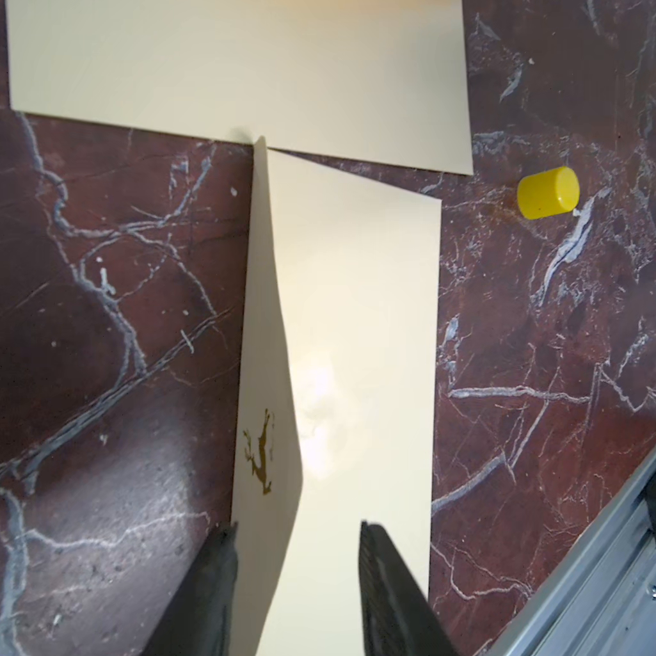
In the wrist camera image, what side-to-side and up-down translation aligns the tool tip with the yellow cap?
1: left 6 inches; down 1 inch
2: right 6 inches; down 1 inch
3: left 6 inches; up 1 inch
4: right 6 inches; up 1 inch
4

Compute the depth of the yellow cap in camera coordinates.
1: 2 inches
2: 5 inches
3: 21 inches
4: 10 inches
4

